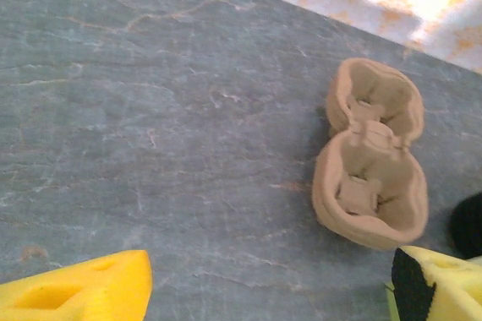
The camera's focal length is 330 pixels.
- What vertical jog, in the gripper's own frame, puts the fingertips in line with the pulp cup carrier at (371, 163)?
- 9.7 cm down
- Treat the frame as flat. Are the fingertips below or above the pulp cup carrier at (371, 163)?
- below
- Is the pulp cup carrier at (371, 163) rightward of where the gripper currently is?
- yes
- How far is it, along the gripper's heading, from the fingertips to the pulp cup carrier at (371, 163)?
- 23.2 cm
